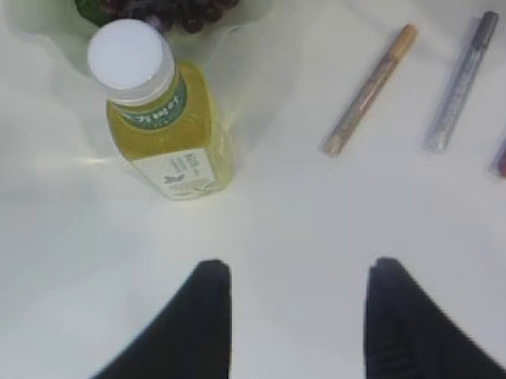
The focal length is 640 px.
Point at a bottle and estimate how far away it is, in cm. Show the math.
Location: (164, 129)
Edges: (109, 128), (207, 89)
Span in the image = sqrt((207 - 109)**2 + (128 - 89)**2) = 105 px
Physical span ~ 6.1 cm
Depth = focal length * physical span / span in the image = 640 * 6.1 / 105 = 37.2 cm
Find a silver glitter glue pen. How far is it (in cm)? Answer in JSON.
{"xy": [451, 110], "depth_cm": 50.5}
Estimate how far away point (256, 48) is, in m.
0.534
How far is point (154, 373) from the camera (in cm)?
8.0
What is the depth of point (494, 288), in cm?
47.2
